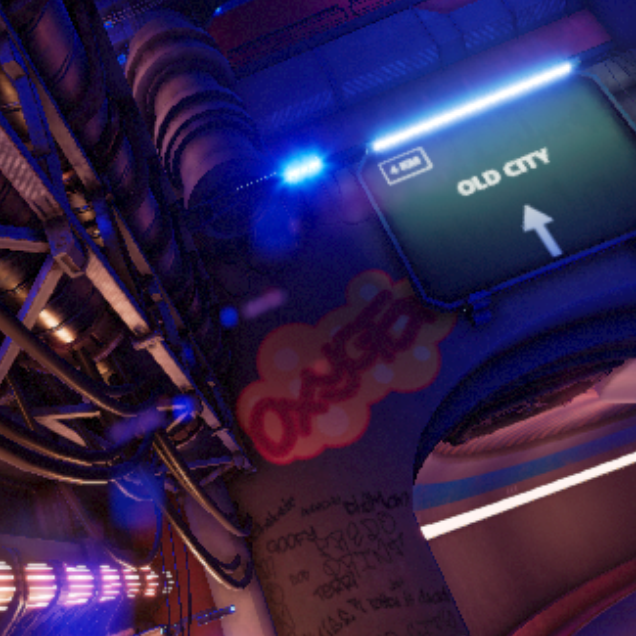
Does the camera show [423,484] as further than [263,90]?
Yes

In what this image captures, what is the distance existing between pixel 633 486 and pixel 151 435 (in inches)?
2241

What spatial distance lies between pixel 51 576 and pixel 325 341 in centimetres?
1066

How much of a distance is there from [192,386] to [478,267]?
1169cm

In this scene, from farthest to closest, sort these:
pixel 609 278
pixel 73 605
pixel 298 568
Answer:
1. pixel 609 278
2. pixel 298 568
3. pixel 73 605

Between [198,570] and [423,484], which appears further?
[423,484]

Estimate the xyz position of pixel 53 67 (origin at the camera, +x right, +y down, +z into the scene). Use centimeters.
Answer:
(-299, -280, 678)

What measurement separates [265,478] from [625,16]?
789 inches

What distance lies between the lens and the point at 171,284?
39.1 feet

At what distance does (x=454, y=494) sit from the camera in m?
41.1

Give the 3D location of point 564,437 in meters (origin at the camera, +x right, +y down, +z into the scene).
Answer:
(17.98, 9.26, 50.86)

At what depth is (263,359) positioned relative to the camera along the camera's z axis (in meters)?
18.6

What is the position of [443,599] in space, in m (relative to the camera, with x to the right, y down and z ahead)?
(3.00, 7.12, 16.07)

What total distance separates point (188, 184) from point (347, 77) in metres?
10.6

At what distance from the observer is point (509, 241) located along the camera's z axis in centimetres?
1917

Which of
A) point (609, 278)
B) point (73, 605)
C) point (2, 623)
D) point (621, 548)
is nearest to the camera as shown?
point (2, 623)

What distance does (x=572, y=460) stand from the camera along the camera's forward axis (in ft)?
176

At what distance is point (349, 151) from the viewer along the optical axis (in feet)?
78.3

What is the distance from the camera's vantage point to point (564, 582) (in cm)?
4683

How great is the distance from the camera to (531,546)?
46.7 metres

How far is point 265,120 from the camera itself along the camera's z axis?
2380cm

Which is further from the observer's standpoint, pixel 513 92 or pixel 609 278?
pixel 513 92

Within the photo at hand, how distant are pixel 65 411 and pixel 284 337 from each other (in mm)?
11330
